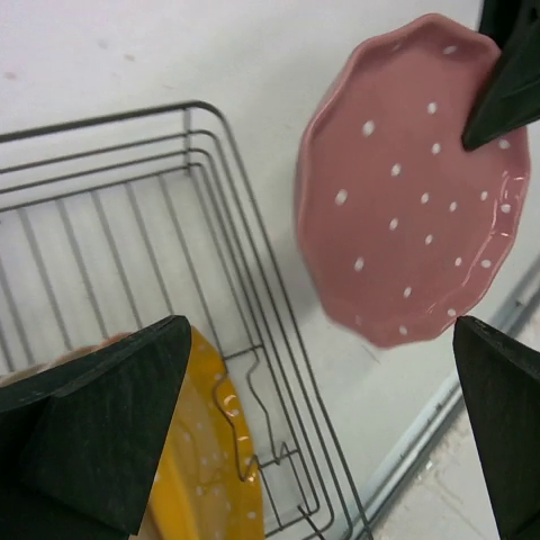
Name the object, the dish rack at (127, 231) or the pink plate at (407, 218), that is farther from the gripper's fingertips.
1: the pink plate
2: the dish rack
2
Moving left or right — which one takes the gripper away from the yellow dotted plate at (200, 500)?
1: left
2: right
2
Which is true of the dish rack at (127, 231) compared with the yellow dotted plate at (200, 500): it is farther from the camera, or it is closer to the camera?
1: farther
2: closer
1
